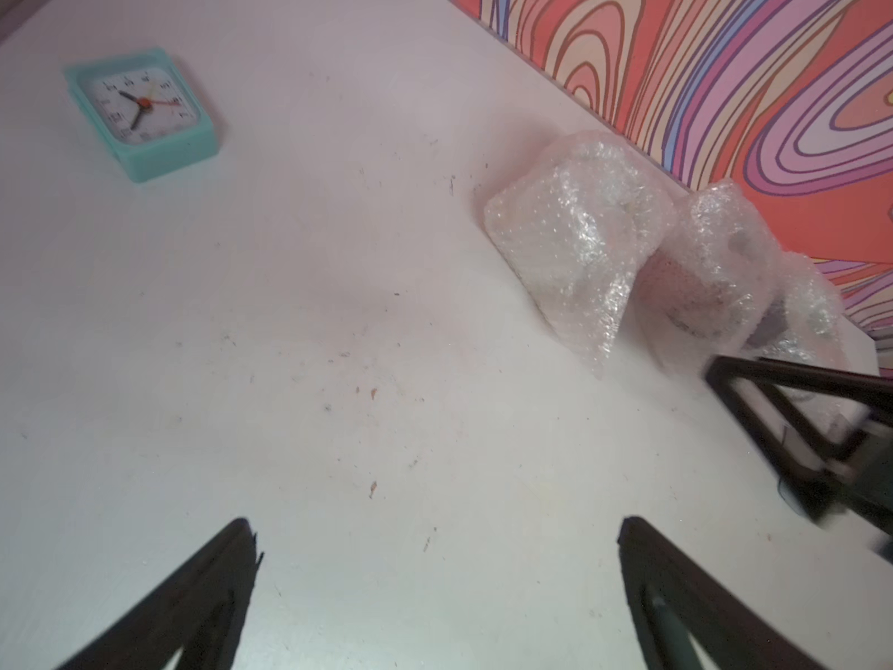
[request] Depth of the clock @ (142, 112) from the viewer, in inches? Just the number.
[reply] 9.3
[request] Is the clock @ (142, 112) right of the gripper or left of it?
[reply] left
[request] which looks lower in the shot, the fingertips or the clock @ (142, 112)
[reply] the fingertips
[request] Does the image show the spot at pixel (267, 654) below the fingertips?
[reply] yes
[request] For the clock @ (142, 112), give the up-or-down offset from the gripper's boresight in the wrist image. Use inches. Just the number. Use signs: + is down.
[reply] -3.8
